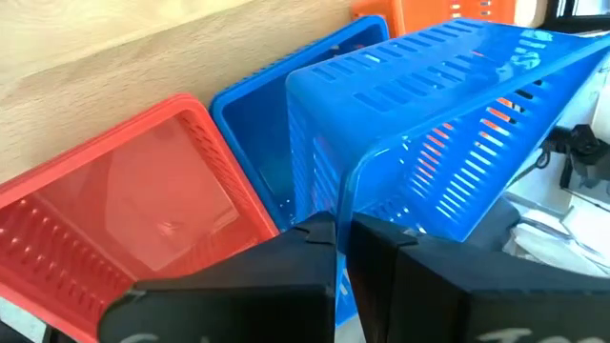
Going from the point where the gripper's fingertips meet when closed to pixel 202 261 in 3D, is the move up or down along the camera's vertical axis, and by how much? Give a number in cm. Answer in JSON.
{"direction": "down", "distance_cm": 5.1}

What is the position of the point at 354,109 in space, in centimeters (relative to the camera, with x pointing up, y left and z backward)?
(2.1, -1.5, -9.9)

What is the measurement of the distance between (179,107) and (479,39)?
5.31 inches

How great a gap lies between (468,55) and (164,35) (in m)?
0.17

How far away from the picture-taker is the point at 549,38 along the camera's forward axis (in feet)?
0.41

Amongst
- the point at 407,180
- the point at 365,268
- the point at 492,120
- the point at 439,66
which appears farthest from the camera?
the point at 407,180

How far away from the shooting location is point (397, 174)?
0.712ft

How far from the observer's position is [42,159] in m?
0.17

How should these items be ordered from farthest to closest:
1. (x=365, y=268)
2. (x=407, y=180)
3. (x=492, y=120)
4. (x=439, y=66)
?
(x=407, y=180) > (x=492, y=120) > (x=439, y=66) > (x=365, y=268)

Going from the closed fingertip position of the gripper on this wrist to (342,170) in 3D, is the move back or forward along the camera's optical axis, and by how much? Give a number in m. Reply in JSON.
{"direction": "back", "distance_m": 0.023}

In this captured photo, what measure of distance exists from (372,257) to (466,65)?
3.44 inches

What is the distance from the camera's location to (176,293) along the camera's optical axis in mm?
35

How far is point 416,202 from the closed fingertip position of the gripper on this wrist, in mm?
131

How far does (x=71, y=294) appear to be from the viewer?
0.18m

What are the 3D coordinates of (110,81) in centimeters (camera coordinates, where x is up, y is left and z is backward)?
(5.4, 11.6, -17.9)

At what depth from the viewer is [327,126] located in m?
0.10

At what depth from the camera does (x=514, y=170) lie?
168 millimetres

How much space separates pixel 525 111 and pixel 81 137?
245 millimetres

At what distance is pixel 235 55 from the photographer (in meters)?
0.21

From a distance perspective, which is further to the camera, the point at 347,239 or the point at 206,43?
the point at 206,43

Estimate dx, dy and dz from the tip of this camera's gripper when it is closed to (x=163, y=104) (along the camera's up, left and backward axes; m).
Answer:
(0.050, 0.075, -0.028)

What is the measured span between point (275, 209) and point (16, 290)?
0.13 meters

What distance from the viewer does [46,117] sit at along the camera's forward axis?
170 mm

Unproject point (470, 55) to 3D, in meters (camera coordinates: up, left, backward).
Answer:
(0.047, -0.064, -0.121)

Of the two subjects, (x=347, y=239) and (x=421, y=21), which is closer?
(x=347, y=239)

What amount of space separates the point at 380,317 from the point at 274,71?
0.15 meters
